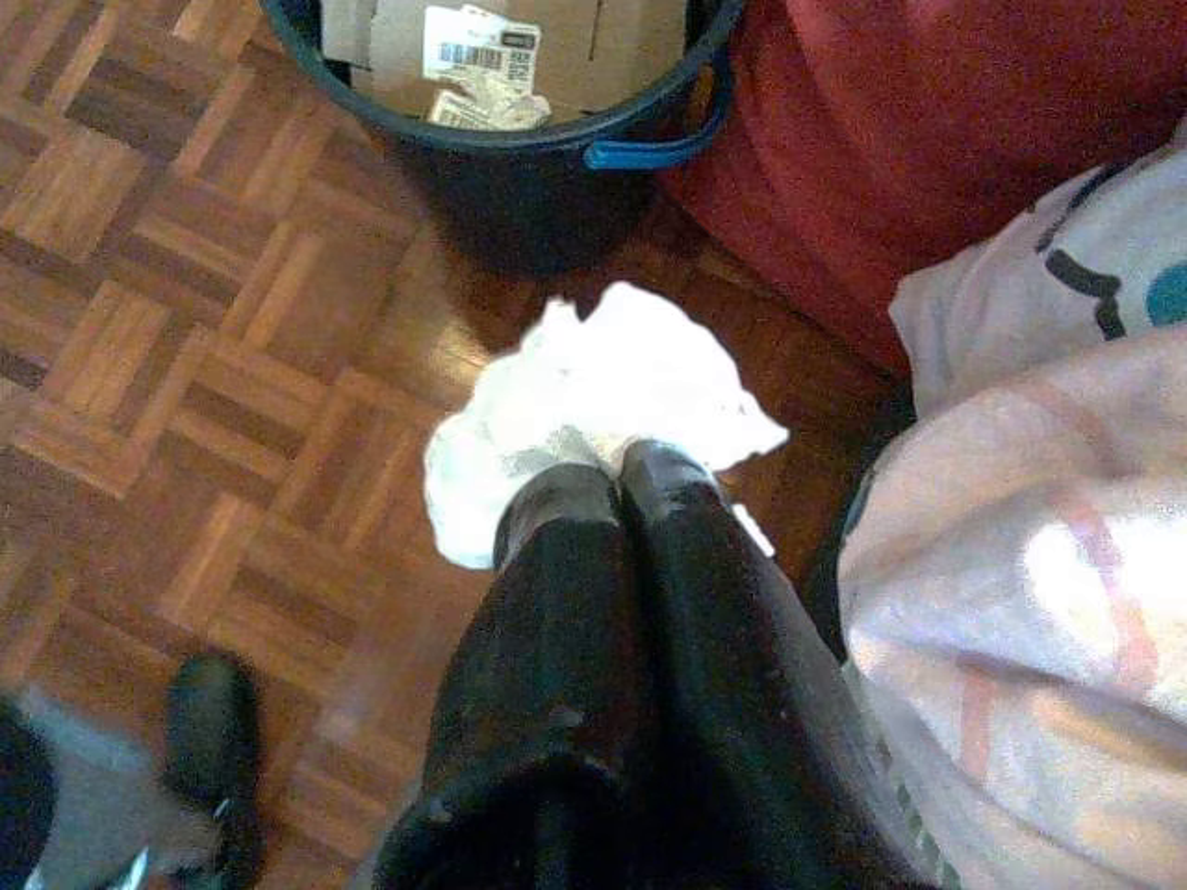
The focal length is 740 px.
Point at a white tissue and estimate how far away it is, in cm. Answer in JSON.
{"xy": [616, 379], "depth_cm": 10.7}
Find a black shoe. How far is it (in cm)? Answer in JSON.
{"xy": [212, 718], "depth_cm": 61.9}
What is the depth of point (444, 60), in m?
0.563
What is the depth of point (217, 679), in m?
0.629
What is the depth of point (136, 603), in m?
0.648
